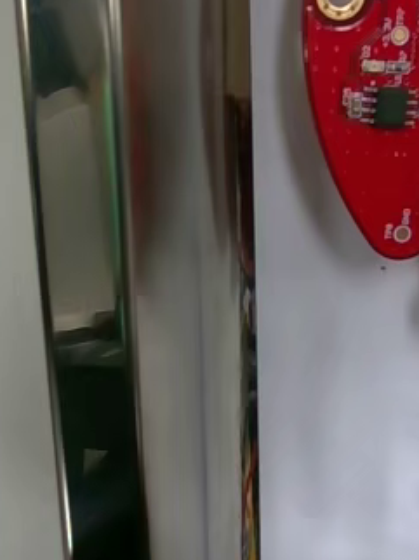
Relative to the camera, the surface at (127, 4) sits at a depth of 0.074 meters.
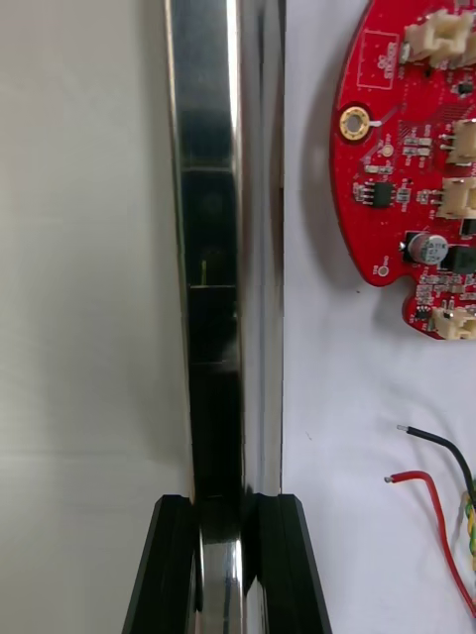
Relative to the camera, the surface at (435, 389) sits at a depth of 0.128 meters.
